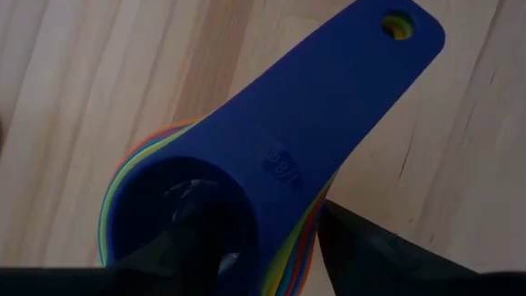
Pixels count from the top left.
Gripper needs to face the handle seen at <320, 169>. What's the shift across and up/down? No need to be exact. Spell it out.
Right: one centimetre and up: three centimetres
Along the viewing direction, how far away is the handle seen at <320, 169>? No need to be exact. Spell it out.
Eight centimetres
